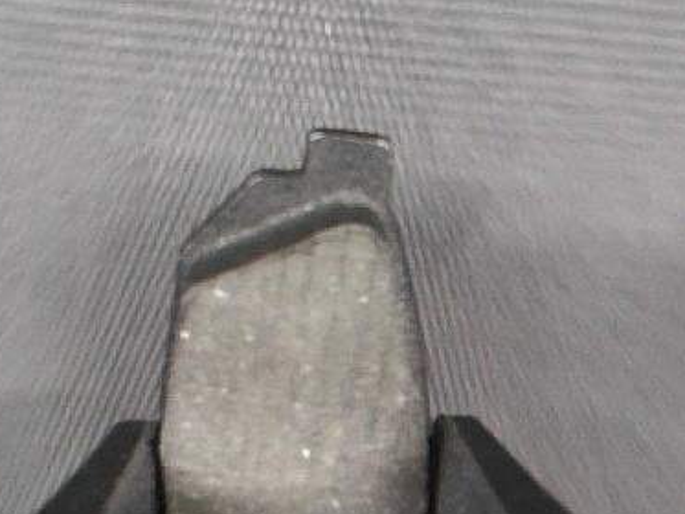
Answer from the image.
viewer distance to pixel (107,338) ... 6.0 in
depth to pixel (500,267) ... 6.0 in
3D distance between pixel (107,338) and pixel (636,289) ... 3.5 in
pixel (114,397) / pixel (421,39) distance ... 3.1 in
pixel (114,397) observed depth ... 6.1 in
